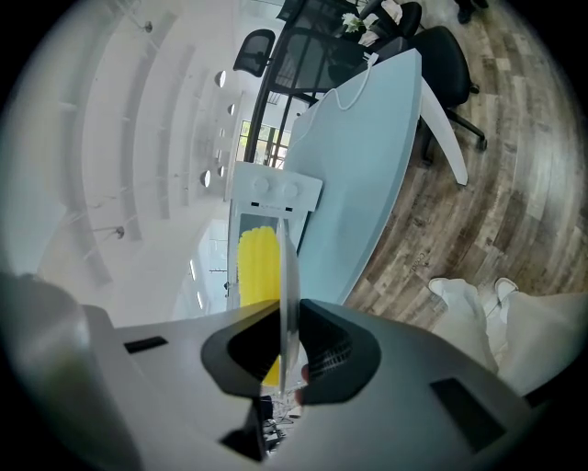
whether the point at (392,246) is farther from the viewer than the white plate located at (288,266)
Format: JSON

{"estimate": true}

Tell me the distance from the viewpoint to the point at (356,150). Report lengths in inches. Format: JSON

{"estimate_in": 10.8}

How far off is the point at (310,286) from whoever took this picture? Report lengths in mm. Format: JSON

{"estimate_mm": 421}

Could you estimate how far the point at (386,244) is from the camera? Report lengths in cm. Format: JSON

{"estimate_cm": 91.9}

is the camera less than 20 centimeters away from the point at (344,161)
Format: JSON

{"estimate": false}

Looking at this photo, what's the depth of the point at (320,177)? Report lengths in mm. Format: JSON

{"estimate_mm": 419}

